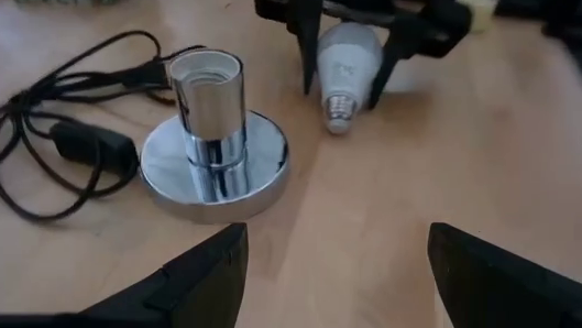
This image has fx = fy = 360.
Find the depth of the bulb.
28.3 cm

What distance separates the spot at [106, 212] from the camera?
22.6 cm

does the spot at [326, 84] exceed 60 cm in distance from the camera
no

